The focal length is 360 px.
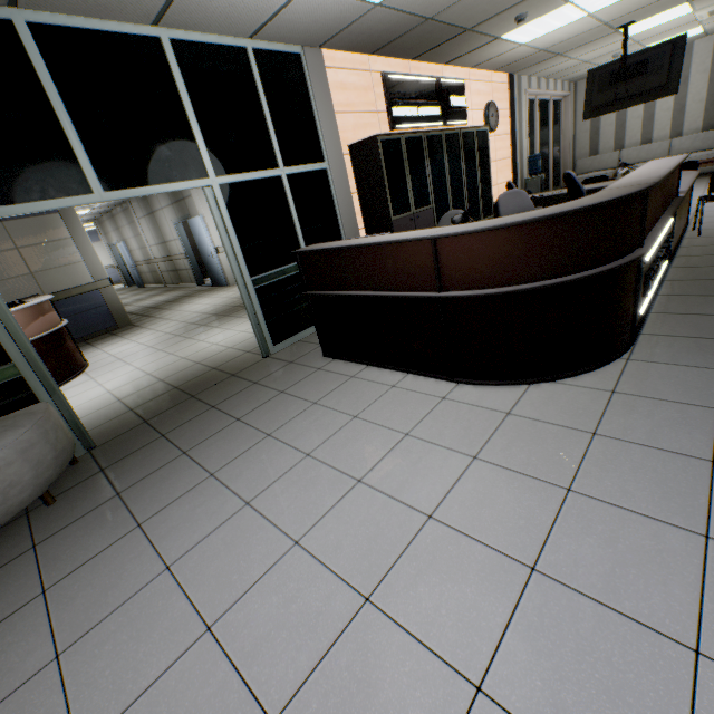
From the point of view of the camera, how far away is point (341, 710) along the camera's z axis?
121 cm

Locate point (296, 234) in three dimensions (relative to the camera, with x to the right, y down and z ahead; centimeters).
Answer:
(-78, -157, 459)

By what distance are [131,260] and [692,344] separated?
712 inches

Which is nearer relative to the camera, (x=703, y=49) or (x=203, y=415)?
(x=203, y=415)

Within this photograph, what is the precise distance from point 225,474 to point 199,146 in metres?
3.21

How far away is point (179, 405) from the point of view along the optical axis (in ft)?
12.3

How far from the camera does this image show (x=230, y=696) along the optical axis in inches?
51.8

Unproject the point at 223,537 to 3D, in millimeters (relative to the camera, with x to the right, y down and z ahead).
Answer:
(-749, 1012, 2006)

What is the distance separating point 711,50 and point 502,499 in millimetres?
14044

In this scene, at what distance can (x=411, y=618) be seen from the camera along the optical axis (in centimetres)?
142

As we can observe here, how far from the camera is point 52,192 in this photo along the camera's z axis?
2881mm

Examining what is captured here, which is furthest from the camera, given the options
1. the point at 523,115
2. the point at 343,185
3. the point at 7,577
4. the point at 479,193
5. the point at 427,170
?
the point at 523,115

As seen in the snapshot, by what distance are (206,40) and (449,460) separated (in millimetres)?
4480

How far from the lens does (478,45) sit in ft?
18.6

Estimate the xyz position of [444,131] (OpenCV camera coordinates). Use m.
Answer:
(1.38, -3.57, 5.64)

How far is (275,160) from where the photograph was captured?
4.24 metres

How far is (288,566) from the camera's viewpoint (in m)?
1.75

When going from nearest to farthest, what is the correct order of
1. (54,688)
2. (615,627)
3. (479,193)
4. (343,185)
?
(615,627), (54,688), (343,185), (479,193)

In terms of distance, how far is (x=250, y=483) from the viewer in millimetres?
2371

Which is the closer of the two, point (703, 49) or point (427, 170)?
point (427, 170)

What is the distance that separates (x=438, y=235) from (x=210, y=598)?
2.43 metres

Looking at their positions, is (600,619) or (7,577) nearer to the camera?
(600,619)

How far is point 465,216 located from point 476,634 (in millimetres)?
2681
